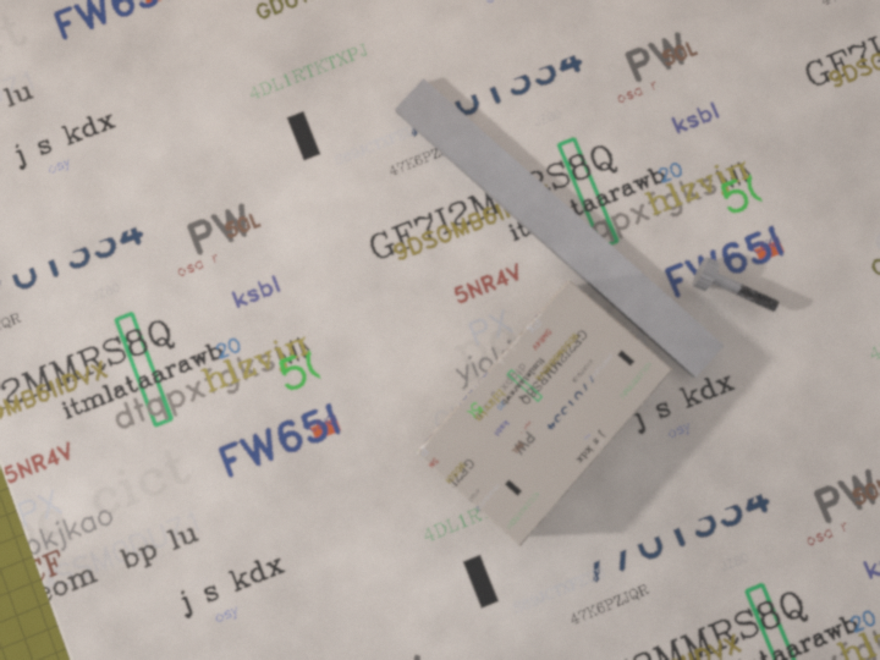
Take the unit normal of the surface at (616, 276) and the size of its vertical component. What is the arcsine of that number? 90 degrees
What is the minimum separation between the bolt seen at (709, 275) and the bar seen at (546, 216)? 0.4 inches
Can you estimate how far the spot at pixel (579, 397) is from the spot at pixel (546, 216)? 3.4 inches
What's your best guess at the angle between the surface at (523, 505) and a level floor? 0 degrees
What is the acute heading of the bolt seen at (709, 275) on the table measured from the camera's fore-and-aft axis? 65 degrees
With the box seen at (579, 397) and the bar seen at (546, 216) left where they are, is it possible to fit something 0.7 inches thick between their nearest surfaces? No
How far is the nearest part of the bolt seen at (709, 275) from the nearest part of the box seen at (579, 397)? 1.5 inches
